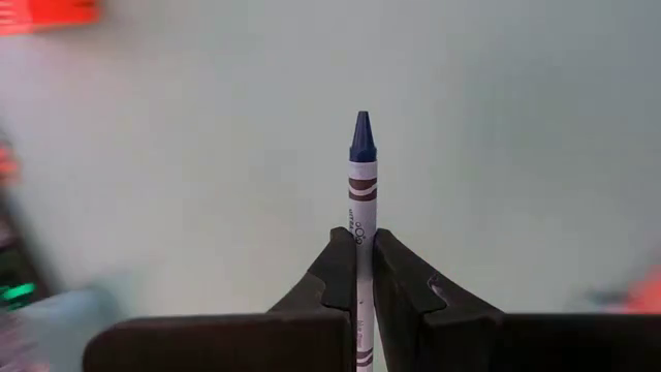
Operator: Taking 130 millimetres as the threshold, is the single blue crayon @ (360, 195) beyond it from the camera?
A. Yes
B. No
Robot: B
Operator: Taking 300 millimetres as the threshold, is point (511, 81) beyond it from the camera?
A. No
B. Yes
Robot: A
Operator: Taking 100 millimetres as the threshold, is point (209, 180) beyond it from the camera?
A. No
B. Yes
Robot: B
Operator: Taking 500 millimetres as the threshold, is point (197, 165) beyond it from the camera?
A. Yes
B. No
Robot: B
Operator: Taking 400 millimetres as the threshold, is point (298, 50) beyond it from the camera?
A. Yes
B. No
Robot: B
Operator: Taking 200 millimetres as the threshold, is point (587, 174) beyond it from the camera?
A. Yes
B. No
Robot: B
